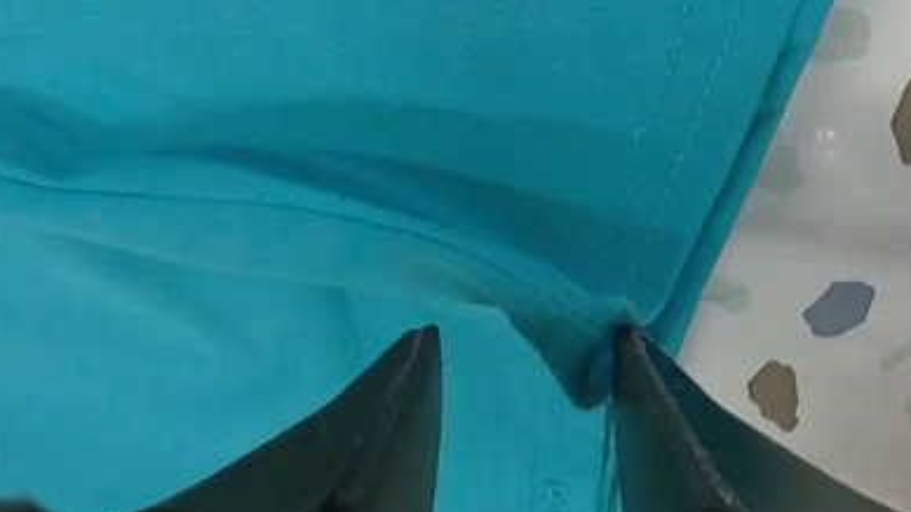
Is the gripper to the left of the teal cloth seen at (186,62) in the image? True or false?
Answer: false
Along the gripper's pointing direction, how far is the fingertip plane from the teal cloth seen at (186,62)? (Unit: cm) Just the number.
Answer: 6.6
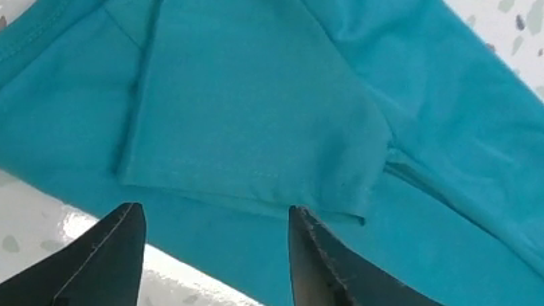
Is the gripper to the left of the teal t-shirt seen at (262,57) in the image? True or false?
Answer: true
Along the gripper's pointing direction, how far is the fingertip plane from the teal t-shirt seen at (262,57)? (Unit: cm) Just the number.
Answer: 14.3
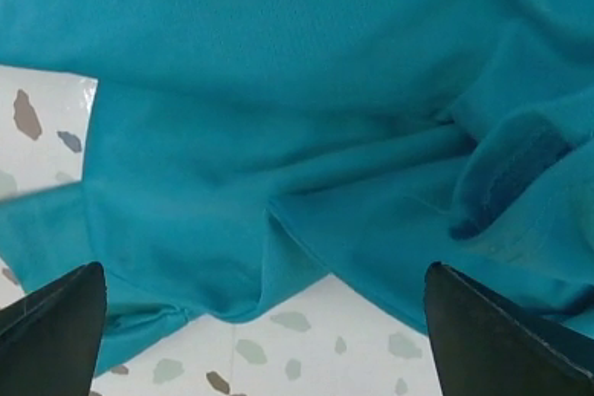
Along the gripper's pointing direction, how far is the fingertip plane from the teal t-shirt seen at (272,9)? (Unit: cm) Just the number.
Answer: 7.0
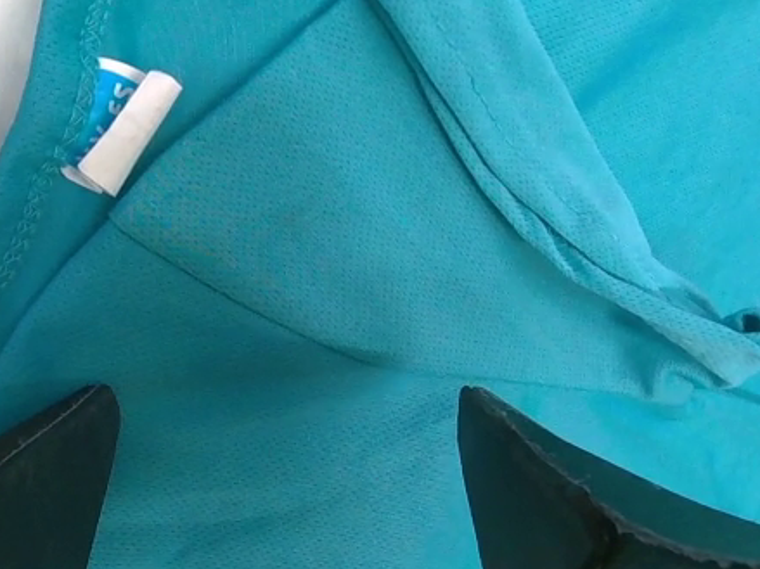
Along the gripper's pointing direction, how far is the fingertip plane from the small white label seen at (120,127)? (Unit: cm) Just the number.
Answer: 3.2
